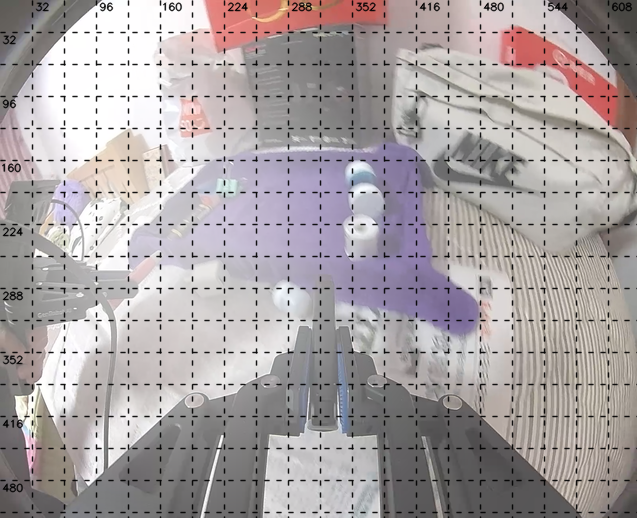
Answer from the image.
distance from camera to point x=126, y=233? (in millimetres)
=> 336 millimetres
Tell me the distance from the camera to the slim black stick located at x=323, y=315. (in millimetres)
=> 115 millimetres
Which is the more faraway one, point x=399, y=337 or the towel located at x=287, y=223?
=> the towel located at x=287, y=223
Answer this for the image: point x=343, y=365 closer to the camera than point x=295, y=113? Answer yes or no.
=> yes
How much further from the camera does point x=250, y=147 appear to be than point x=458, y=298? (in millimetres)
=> 300 millimetres
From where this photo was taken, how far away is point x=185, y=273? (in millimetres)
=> 249 millimetres
